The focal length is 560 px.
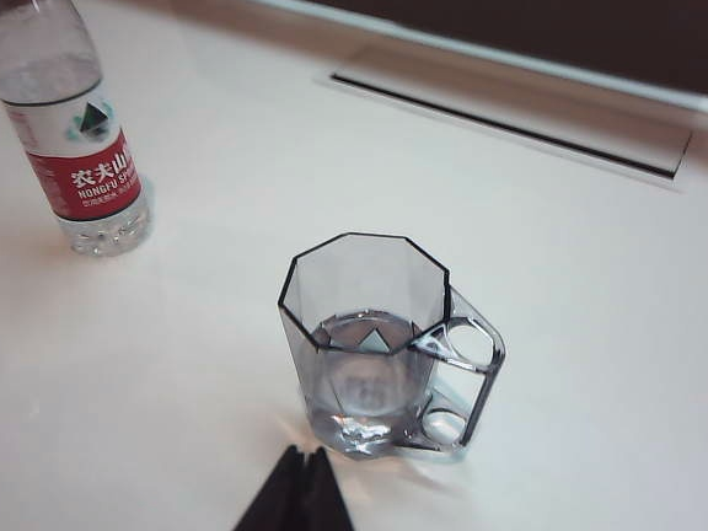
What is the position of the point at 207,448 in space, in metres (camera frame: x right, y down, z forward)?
(-0.081, 0.100, 0.312)

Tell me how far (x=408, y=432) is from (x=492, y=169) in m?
0.29

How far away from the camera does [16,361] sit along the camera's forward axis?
356 mm

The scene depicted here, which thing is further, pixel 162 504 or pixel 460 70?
pixel 460 70

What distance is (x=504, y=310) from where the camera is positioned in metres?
0.38

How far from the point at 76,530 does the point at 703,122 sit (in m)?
0.62

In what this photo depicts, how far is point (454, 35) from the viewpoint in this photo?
2.166 feet

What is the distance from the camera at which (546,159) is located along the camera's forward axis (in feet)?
1.68

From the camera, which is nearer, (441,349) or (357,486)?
(441,349)

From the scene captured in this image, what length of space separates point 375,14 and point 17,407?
1.934 ft

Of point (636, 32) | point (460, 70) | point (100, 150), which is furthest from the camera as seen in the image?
point (460, 70)

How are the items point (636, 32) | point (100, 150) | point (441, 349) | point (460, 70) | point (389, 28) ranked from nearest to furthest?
point (441, 349), point (100, 150), point (636, 32), point (460, 70), point (389, 28)

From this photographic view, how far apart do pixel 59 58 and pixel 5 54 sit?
27 millimetres

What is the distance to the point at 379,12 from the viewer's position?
0.70 metres

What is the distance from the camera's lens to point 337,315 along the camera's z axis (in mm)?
316

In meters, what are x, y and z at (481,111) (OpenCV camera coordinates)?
(0.132, -0.161, 0.578)

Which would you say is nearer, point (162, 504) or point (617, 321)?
point (162, 504)

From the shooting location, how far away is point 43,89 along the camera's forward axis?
13.07 inches

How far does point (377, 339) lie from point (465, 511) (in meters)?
0.10

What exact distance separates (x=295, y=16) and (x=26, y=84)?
51.6cm

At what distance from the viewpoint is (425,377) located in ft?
0.87

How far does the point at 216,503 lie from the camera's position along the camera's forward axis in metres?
0.29

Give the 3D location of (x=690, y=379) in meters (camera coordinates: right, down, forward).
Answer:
(0.204, 0.069, 0.339)
